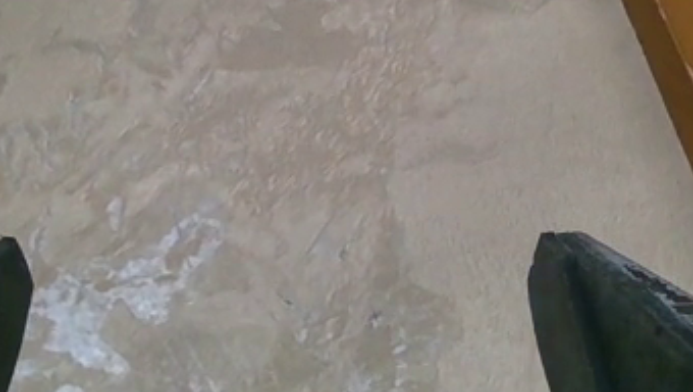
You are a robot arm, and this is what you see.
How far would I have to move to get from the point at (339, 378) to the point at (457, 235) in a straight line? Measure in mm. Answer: 44 millimeters
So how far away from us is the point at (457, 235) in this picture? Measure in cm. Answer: 21.2 centimeters
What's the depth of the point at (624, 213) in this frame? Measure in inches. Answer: 8.3 inches
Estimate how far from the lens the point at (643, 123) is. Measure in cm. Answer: 22.1 centimeters
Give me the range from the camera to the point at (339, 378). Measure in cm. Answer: 19.8 centimeters
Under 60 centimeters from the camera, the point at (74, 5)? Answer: yes
